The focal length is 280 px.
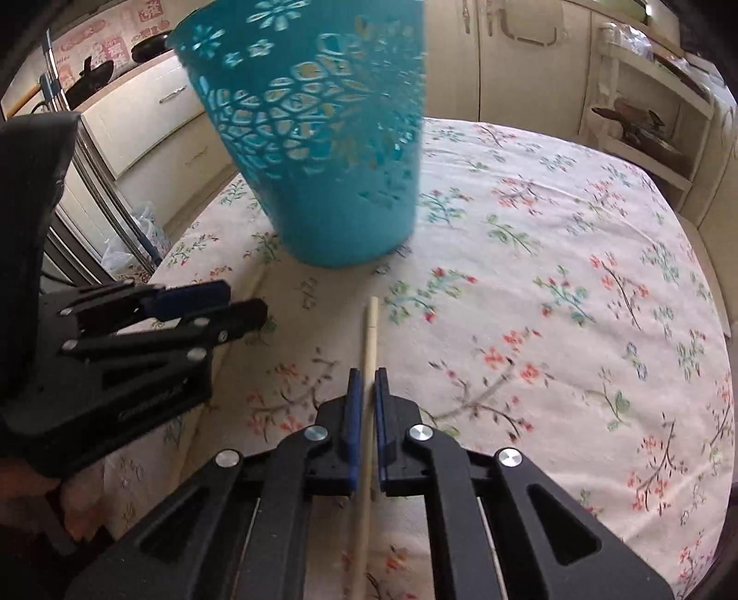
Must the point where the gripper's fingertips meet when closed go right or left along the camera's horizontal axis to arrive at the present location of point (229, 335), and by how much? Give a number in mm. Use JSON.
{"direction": "left", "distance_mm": 67}

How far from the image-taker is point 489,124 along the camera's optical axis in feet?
0.86

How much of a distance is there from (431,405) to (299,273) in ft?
0.37

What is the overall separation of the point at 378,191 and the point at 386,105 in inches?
1.77

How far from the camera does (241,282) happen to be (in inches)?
7.11

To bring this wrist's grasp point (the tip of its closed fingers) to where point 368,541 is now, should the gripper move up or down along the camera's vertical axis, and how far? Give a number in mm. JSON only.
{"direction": "down", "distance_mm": 59}

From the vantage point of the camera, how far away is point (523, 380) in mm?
118

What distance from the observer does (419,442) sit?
0.07 meters

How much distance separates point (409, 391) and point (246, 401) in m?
0.08

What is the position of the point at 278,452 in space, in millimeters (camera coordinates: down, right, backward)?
(39, -25, -69)

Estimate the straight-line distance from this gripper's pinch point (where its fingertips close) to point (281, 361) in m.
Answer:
0.05

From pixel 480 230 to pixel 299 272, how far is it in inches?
4.84

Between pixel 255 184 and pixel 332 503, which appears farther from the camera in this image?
pixel 255 184

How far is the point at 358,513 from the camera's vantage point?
9.7 centimetres

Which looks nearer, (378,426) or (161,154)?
(378,426)

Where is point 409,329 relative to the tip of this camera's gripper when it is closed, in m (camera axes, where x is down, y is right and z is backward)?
(-0.027, 0.020, -0.014)

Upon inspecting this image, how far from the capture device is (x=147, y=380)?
65mm

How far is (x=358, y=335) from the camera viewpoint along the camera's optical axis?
14.6 centimetres

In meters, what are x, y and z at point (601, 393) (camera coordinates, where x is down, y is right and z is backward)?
(0.042, 0.118, -0.103)

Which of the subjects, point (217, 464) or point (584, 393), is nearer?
point (217, 464)

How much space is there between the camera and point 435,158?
23.2cm

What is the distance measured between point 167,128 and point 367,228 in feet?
4.02

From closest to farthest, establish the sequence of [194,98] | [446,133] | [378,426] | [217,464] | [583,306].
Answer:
[217,464] < [378,426] < [583,306] < [446,133] < [194,98]

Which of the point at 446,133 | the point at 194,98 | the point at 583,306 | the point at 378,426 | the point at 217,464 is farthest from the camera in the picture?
the point at 194,98

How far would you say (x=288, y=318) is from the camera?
0.16 metres

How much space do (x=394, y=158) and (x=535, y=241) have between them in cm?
11.1

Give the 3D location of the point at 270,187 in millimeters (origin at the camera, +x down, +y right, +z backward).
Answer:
(-60, -48, -122)
